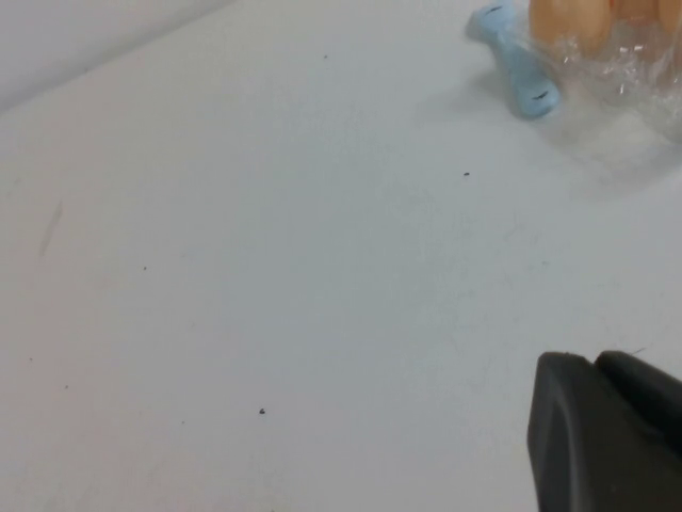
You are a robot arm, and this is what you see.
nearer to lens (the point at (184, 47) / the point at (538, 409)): point at (538, 409)
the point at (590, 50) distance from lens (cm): 35.9
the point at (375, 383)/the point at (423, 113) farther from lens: point at (423, 113)
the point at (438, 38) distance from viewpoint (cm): 47.6
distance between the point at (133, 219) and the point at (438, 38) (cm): 25.5
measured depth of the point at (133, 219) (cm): 45.8
